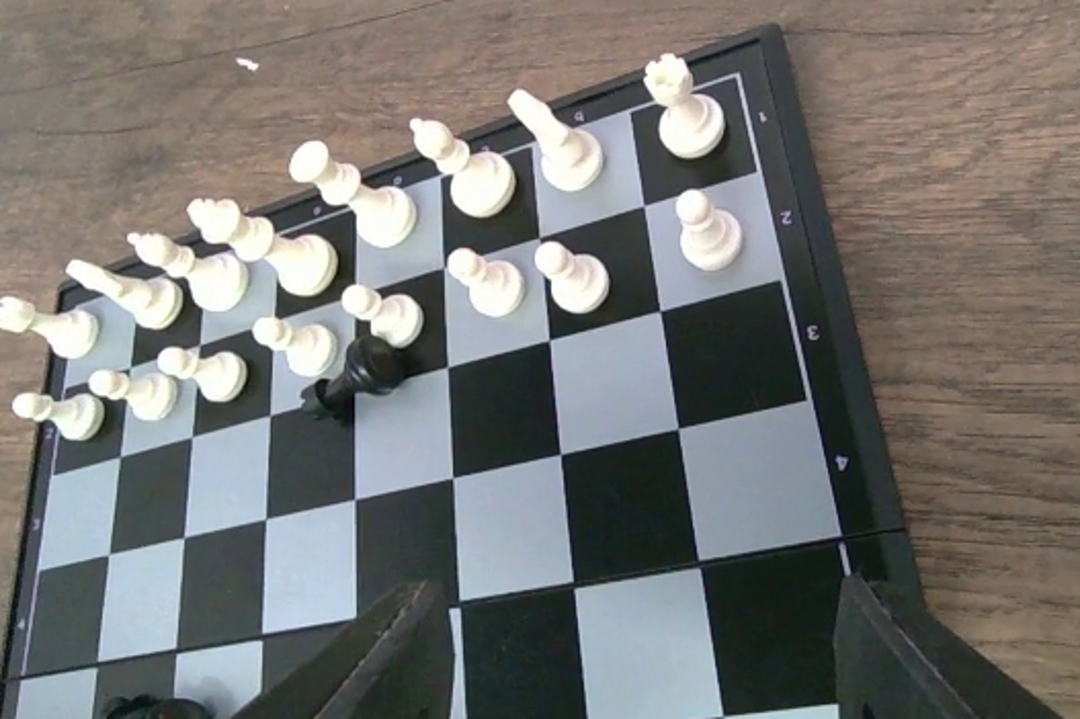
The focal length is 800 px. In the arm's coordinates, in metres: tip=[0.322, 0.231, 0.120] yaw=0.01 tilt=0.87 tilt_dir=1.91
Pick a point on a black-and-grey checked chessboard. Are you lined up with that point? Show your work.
Black-and-grey checked chessboard: at (640, 488)
Spot straight below the gripper: (789, 644)
Error right in the picture ≈ -0.034 m
Error up in the picture ≈ 0.036 m
Picture right, in the arm's axes = (cos(yaw), sin(yaw)) = (cos(0.01), sin(0.01)) = (1.000, 0.010)
Picture up, in the arm's axes = (-sin(yaw), cos(yaw)) = (-0.010, 1.000)
Move = error right × picture right + error up × picture up = -0.034 × (1.000, 0.010) + 0.036 × (-0.010, 1.000) = (-0.034, 0.036) m
Target = tip + move = (0.322, 0.231) + (-0.034, 0.036) = (0.288, 0.267) m
Length of the move = √((-0.034)² + 0.036²) = 0.050 m
Lined up (within 0.02 m)? 0.050 ≥ 0.02, so no
